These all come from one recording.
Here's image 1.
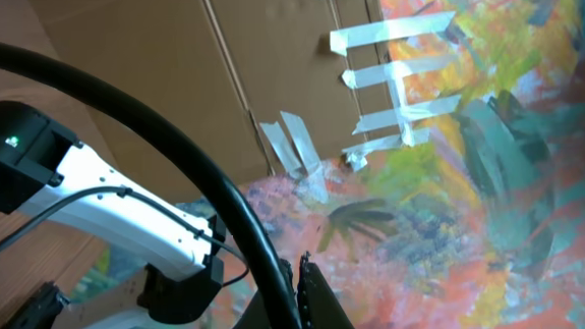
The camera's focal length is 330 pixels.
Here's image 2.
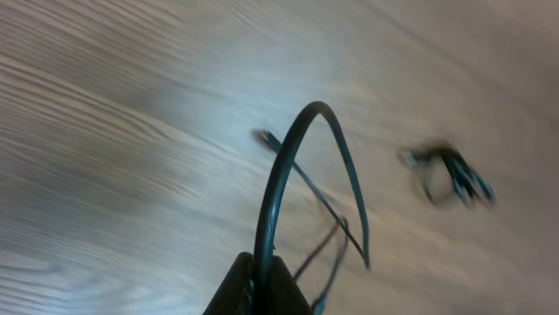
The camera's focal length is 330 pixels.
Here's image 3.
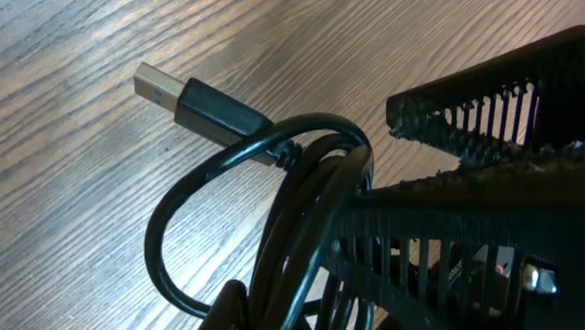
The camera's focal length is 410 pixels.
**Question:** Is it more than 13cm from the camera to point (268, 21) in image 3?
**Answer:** yes

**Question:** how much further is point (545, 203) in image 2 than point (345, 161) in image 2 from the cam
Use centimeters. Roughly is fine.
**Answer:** ~12cm

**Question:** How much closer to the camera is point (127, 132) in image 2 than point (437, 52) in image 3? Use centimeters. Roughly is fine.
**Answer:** 6cm

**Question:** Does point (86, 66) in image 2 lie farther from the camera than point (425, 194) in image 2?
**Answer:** no

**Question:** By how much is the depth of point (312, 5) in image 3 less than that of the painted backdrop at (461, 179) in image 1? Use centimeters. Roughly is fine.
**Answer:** 77cm

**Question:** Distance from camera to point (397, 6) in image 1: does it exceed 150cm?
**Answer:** no

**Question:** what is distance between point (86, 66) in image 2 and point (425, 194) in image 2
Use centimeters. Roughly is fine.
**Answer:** ~40cm

